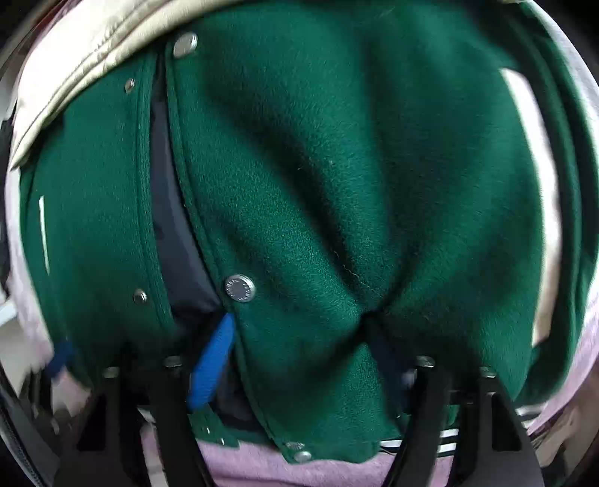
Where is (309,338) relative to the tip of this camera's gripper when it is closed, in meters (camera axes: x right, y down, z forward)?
(0.002, -0.003, -0.039)

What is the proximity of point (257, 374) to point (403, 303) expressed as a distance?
7.0cm

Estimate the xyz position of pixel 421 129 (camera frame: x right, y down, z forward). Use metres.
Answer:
(0.040, -0.041, 0.062)

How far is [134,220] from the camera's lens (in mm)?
73

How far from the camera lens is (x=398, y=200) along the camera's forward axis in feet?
0.237

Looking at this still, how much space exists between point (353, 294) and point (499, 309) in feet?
0.230

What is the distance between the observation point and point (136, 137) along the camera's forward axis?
0.064 m

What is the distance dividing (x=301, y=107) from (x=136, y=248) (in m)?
0.079

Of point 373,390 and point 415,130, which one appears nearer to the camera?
point 415,130

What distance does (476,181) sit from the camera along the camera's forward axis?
2.49 inches

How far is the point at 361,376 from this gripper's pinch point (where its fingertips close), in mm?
48

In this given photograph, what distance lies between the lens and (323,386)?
95mm

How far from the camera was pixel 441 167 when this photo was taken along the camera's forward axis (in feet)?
0.212

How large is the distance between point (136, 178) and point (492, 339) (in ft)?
0.540

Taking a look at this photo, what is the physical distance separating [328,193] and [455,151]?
4.8 cm

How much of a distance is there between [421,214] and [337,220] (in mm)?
30

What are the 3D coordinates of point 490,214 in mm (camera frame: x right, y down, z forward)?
(72, -15, 66)

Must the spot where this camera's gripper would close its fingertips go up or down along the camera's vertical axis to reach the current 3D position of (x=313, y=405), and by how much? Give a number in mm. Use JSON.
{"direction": "down", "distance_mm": 37}

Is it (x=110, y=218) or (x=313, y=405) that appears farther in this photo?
(x=313, y=405)

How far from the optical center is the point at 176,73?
58 mm

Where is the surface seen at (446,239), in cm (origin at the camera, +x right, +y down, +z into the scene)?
(5.2, -0.6, 7.3)

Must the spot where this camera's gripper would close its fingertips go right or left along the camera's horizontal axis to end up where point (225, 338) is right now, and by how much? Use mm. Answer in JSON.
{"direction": "left", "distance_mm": 32}

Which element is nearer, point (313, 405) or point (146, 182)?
point (146, 182)

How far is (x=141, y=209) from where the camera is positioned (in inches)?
2.83

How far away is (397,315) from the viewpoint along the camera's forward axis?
0.279ft
